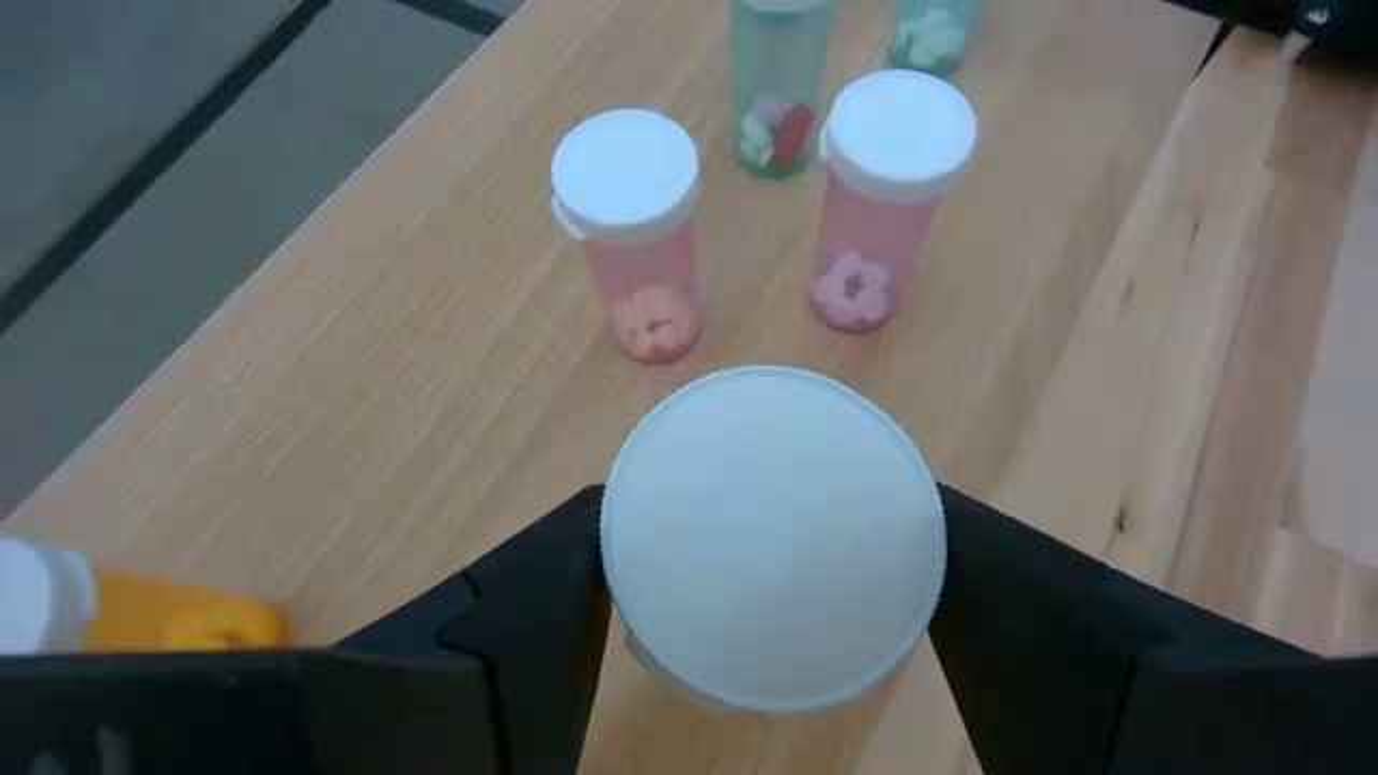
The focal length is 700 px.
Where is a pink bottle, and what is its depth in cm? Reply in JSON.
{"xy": [625, 168], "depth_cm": 12.6}
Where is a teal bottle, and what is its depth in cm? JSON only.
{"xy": [786, 108], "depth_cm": 17.8}
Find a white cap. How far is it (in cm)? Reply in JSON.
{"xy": [778, 537], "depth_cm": 8.9}
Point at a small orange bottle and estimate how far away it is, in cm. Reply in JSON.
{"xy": [78, 606], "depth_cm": 10.4}
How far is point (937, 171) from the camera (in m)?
0.124
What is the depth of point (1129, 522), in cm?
30.0
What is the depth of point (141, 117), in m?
1.570
